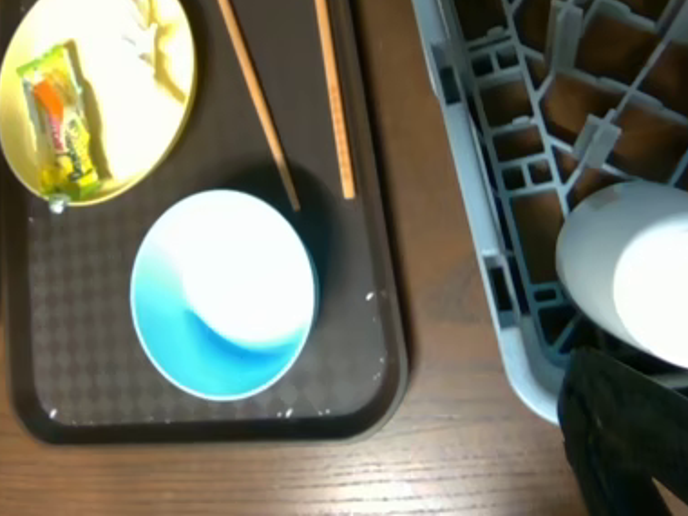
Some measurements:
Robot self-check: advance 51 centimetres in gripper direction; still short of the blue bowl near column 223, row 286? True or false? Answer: False
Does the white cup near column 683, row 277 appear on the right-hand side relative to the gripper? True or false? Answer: True
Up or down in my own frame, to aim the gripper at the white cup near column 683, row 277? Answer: Down
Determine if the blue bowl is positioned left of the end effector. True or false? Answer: True
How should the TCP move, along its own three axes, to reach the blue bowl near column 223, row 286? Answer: 2.6 centimetres left, 14.7 centimetres down, 24.9 centimetres forward
